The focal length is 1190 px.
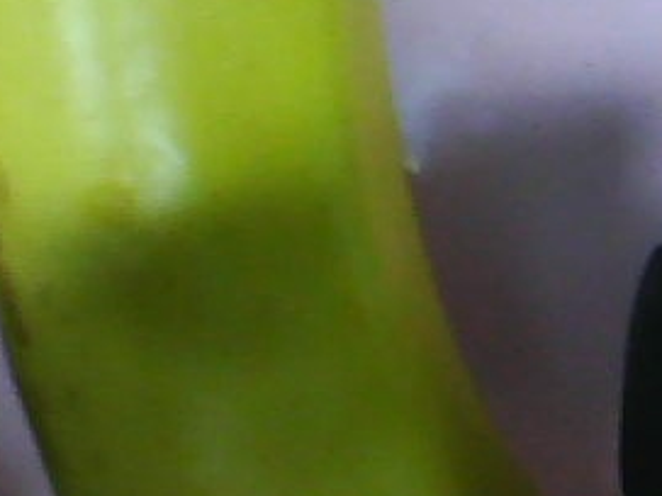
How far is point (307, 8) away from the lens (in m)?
0.090

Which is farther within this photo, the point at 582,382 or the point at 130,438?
the point at 582,382

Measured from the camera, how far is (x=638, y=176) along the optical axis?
0.459 feet

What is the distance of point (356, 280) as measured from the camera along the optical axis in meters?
0.094

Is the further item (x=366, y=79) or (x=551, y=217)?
(x=551, y=217)

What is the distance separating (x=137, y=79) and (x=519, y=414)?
7.5 centimetres

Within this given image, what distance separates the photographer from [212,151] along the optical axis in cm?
8.9

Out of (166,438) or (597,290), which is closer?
(166,438)

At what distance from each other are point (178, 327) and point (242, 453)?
11mm

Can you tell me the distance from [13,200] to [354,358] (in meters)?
0.029

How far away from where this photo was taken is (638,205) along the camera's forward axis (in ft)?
0.461

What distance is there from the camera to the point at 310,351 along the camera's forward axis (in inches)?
3.70

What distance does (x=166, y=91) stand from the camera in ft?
0.289

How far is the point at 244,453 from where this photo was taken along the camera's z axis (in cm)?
9.5

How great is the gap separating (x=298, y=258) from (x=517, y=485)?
0.104 ft

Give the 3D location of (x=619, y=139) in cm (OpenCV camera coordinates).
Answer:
(3.4, -1.3, 13.8)

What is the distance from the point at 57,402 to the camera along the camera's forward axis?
0.320 feet

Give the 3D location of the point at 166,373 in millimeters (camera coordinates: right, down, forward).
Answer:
(-13, 10, 93)

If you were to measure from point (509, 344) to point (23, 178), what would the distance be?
0.070m

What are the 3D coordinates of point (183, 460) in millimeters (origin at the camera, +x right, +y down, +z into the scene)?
(-11, 16, 95)
